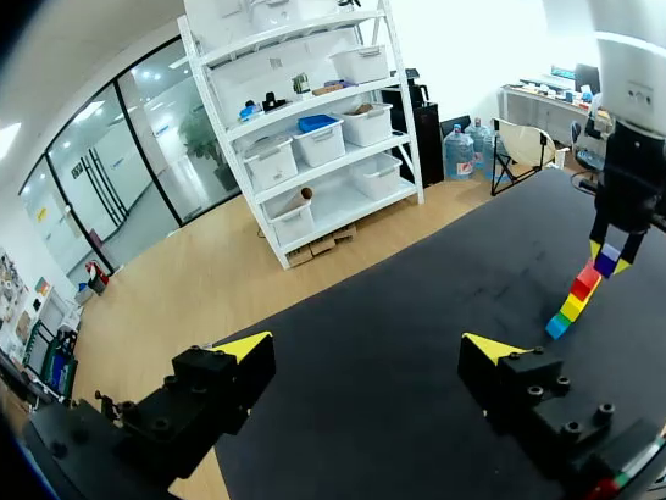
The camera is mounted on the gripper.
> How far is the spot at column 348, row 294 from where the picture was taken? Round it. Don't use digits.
Fifty centimetres.
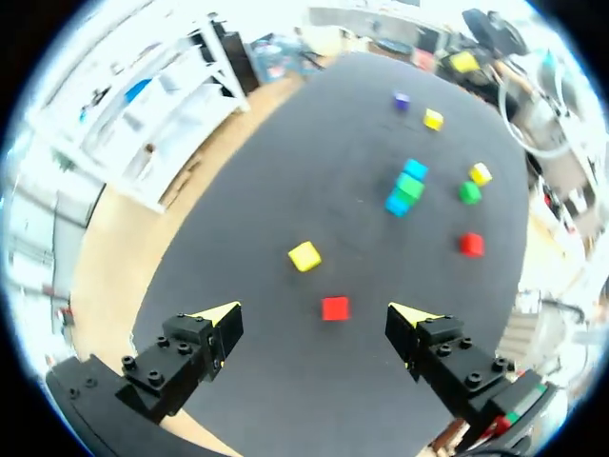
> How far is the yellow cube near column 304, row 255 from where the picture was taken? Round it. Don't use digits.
Twenty-eight centimetres.
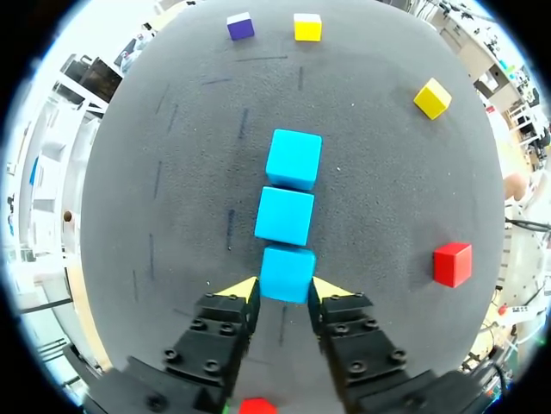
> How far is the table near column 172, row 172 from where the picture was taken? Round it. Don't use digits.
Fourteen centimetres.
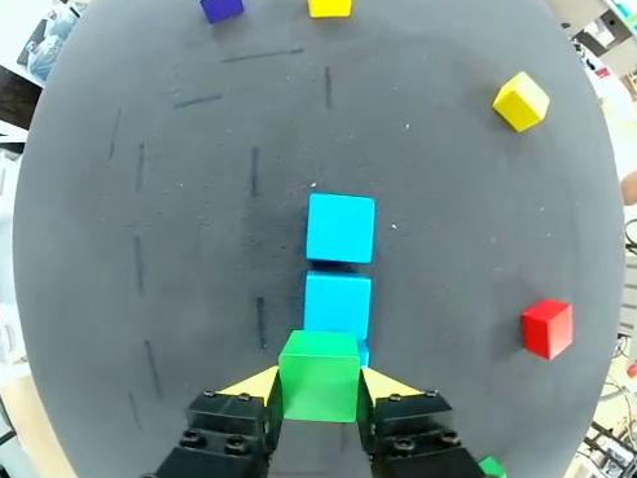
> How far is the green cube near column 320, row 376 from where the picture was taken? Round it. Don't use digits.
Nine centimetres.
